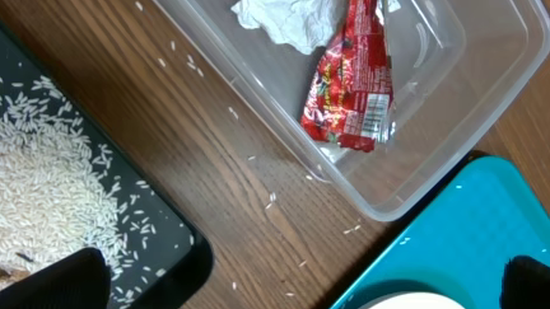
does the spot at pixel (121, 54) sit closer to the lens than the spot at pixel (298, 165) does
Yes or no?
yes
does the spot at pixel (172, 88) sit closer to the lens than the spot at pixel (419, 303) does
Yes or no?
yes
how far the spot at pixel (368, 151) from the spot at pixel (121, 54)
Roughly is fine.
7 inches
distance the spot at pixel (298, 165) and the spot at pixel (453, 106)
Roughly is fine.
5 inches
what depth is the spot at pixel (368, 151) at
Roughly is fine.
12 inches
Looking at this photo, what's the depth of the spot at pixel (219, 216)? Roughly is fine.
13 inches
